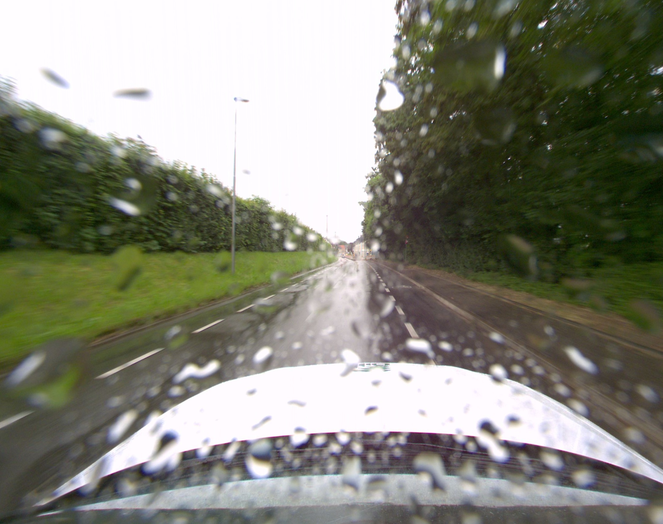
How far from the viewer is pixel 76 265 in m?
8.01

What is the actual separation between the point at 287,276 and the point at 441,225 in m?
9.67

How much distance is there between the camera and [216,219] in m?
16.9

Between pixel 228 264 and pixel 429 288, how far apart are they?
9.58 m

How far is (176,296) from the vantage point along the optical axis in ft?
28.0

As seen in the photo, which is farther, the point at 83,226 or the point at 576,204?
the point at 83,226

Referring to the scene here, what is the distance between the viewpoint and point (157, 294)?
26.7ft

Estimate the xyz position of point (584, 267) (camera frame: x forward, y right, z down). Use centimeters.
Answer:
(639, 588, 14)

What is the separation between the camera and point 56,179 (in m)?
8.58

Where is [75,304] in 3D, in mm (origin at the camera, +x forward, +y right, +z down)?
(6547, -5017, 816)

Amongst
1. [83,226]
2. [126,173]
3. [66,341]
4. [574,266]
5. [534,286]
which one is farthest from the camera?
[126,173]

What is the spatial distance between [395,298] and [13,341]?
807 centimetres

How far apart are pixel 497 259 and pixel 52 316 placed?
498 inches

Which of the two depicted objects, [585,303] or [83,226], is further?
[83,226]

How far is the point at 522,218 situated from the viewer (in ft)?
26.5

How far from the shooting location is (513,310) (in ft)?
21.1

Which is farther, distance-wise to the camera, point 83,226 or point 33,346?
point 83,226

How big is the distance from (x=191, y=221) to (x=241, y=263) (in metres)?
3.26

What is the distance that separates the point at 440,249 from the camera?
59.4ft

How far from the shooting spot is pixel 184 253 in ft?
45.8

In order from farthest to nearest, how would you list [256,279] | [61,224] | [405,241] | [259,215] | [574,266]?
[405,241] > [259,215] > [256,279] > [61,224] > [574,266]

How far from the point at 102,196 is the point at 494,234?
41.2 ft

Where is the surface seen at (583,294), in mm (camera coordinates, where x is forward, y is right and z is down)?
(6319, 5746, 741)
